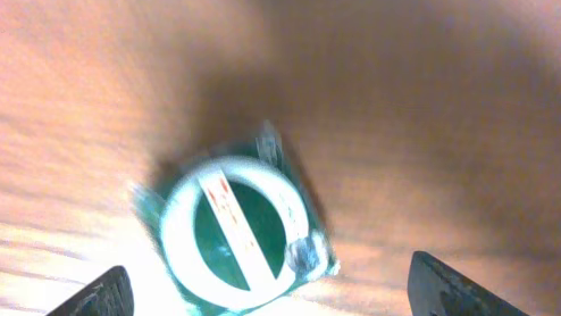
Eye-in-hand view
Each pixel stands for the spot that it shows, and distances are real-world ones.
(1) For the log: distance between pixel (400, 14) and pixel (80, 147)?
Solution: 157 millimetres
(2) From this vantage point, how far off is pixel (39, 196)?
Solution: 150 millimetres
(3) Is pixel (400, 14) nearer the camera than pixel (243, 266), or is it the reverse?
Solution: pixel (243, 266)
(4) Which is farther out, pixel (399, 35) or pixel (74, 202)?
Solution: pixel (399, 35)
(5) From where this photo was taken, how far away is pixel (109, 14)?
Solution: 157 millimetres
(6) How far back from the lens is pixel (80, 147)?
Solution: 153 millimetres
